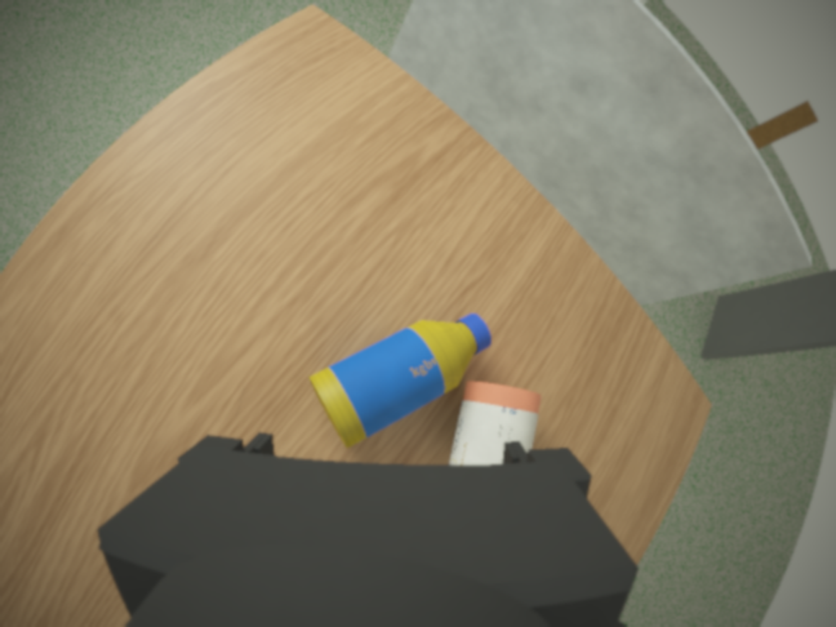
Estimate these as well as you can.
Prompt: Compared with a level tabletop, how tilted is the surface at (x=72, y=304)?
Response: 0°

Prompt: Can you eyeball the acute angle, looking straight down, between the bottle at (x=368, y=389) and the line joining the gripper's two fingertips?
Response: 29°

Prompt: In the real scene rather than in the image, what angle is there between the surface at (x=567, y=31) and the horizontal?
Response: 90°

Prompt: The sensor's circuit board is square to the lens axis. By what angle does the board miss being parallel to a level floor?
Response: 20°

